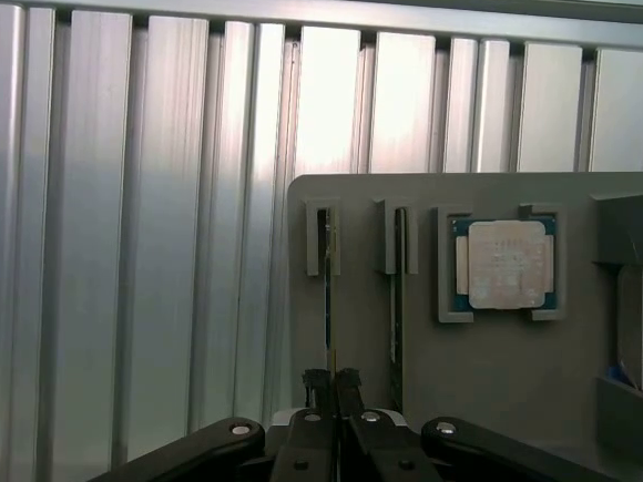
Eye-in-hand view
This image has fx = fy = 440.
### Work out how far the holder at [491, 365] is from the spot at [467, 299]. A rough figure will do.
0.04 metres.

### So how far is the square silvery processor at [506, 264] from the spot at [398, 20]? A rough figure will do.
0.14 metres.

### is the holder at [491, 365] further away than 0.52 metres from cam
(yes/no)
No.

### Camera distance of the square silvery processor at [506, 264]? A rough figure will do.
0.21 metres.

